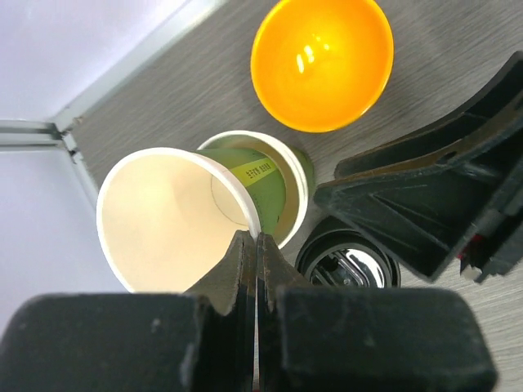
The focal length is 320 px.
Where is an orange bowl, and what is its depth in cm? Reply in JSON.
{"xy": [322, 59], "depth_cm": 28.6}
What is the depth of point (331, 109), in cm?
27.7
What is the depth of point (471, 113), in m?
0.174
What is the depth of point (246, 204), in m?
0.142
